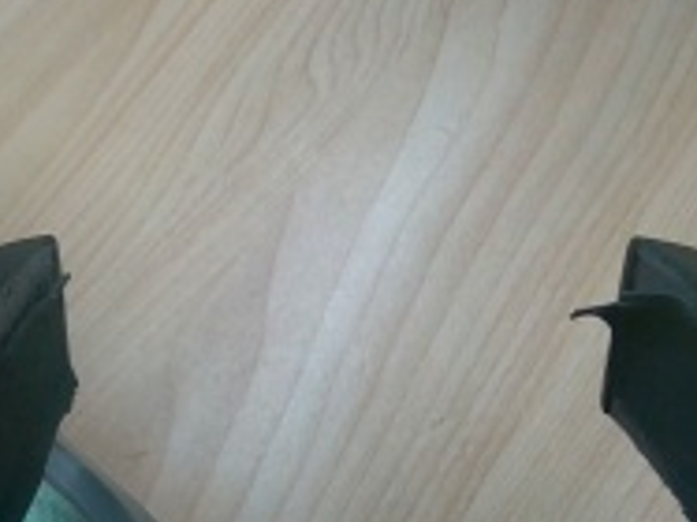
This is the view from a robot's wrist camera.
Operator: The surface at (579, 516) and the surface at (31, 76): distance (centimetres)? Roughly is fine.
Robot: 22 centimetres.
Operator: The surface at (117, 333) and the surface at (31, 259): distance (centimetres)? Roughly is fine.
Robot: 13 centimetres.
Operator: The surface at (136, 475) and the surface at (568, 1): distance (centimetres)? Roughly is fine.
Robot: 18 centimetres.
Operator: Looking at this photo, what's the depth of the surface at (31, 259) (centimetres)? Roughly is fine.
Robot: 9 centimetres.
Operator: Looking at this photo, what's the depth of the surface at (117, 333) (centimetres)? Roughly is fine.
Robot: 22 centimetres.
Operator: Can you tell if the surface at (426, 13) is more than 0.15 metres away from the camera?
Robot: Yep.
